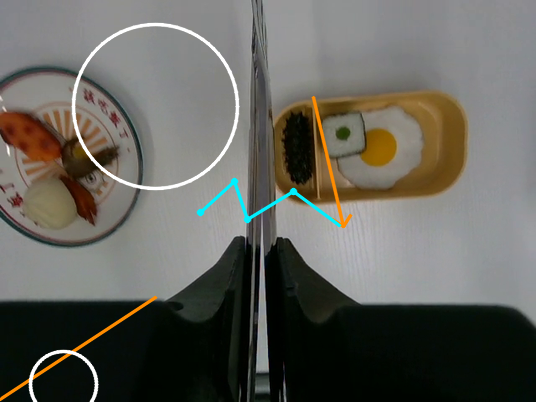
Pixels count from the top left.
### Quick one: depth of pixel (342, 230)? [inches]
14.8

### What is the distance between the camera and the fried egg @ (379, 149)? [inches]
13.4

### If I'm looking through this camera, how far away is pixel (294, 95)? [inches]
13.8

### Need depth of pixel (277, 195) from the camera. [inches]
14.7

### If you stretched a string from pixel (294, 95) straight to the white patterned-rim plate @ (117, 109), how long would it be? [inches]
7.4

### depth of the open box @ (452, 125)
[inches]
12.7

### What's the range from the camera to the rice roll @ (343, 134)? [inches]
12.7

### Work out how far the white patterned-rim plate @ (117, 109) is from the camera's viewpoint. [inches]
13.5

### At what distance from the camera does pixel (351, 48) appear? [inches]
13.2

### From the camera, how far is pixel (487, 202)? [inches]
14.1

